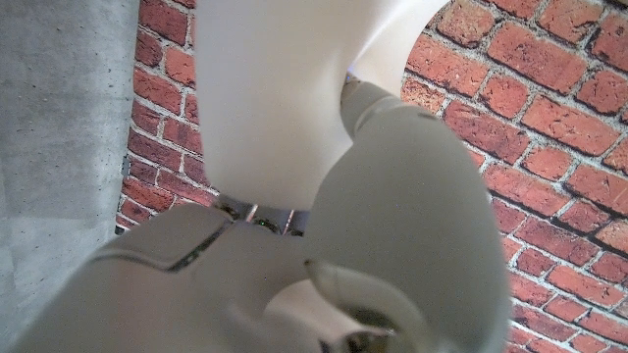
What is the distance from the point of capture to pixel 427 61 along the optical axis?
0.424 metres

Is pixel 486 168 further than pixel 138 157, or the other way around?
pixel 138 157

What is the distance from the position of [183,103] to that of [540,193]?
2.692 ft

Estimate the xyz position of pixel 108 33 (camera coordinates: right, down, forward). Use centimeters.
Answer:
(-46.7, -31.0, 48.7)

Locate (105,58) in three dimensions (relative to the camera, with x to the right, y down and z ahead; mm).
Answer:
(-486, -266, 500)

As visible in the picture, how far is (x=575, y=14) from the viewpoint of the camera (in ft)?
1.240

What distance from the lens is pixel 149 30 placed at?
459 mm

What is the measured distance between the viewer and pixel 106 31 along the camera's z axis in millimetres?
482

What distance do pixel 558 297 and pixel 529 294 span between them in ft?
0.227

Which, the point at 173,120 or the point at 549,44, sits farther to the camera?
the point at 173,120

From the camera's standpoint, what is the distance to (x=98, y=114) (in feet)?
1.737

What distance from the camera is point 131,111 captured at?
57.9 cm

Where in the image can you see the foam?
[265, 88]

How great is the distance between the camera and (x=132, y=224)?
64.5cm

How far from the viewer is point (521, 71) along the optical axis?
1.351 ft

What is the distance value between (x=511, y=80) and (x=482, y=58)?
0.072 metres

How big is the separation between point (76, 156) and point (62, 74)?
0.572 feet
